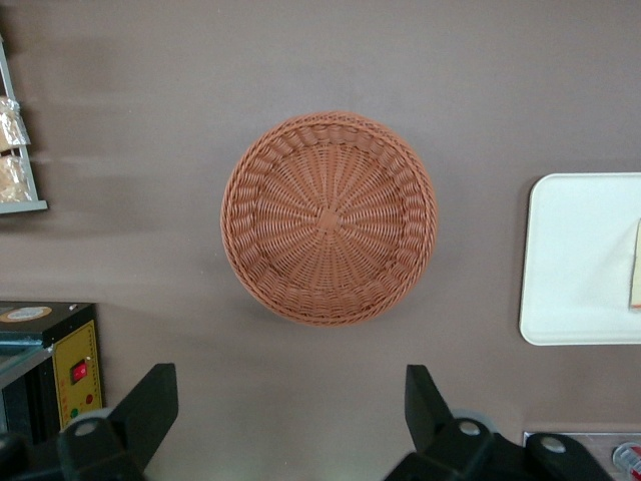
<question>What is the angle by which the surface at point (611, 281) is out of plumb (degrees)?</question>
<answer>90</answer>
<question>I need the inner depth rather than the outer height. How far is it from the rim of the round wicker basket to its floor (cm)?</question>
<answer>4.6</answer>
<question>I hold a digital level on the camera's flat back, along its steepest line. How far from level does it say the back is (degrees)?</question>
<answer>10</answer>
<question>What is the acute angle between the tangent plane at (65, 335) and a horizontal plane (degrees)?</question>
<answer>88</answer>
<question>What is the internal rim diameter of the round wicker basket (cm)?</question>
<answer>27.3</answer>
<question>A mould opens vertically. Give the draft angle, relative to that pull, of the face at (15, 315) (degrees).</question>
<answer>2</answer>
